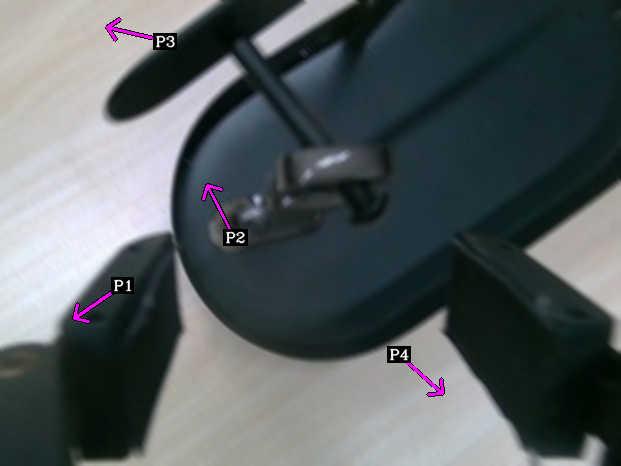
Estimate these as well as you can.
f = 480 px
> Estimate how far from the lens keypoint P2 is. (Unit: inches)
10.1
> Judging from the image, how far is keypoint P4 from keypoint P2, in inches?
7.0
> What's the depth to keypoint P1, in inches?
2.6
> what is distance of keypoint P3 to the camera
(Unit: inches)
9.8
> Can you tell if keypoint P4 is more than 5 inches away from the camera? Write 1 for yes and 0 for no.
1
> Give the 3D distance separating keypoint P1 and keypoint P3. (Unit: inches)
9.2
